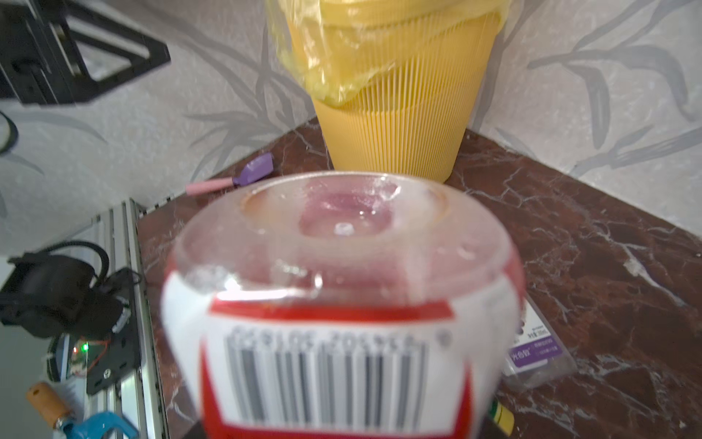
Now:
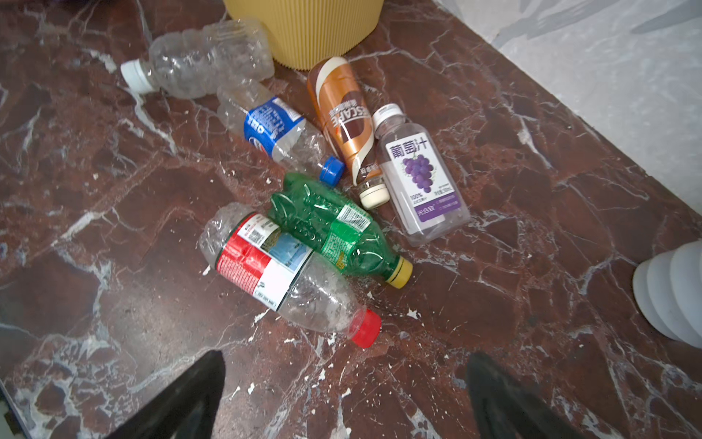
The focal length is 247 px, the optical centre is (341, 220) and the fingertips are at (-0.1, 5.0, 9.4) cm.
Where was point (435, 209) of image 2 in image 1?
[531, 354]
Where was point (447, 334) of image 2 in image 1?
out of view
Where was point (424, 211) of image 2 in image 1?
[518, 355]
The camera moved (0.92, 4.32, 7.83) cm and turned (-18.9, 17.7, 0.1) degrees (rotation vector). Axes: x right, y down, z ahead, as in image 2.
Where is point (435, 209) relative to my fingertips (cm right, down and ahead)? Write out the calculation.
In image 1: (531, 354)
Lens distortion: small, but non-square pixels can throw off triangulation
Estimated depth ≈ 26.3 cm
Right of the camera = (x − centre x) × depth / focal length = (435 − 341) × 26.3 / 247 = 10.0 cm
Down from the camera = (y − centre y) × depth / focal length = (209 − 220) × 26.3 / 247 = -1.2 cm
Offset = (right, down, depth) − fingertips = (10.0, -1.2, 26.3) − (-0.1, 5.0, 9.4) = (10.1, -6.2, 16.9) cm
Between the fingers? no
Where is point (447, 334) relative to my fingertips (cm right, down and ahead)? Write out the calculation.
In image 1: out of view, so can't triangulate
Estimated depth ≈ 26.7 cm
Right of the camera ≈ 11.5 cm
Down from the camera ≈ 11.5 cm
Offset = (right, down, depth) − fingertips = (11.5, 11.5, 26.7) − (-0.1, 5.0, 9.4) = (11.6, 6.5, 17.3) cm
Between the fingers? no
